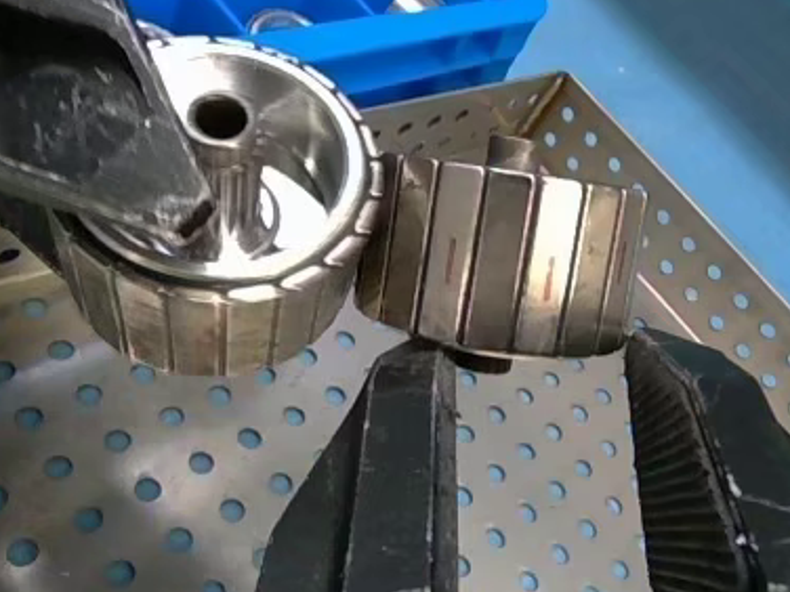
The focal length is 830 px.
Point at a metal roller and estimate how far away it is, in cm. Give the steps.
Position in the image: (501, 259)
Endpoints: (376, 229), (634, 266)
Size in pixels = √((634 - 376)² + (266 - 229)²) = 261 px
Real size ≈ 3.2 cm
Depth = focal length · real size / size in pixels = 830 · 3.2 / 261 = 10.2 cm
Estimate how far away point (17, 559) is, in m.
0.180
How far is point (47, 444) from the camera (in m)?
0.197
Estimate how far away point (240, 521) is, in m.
0.204
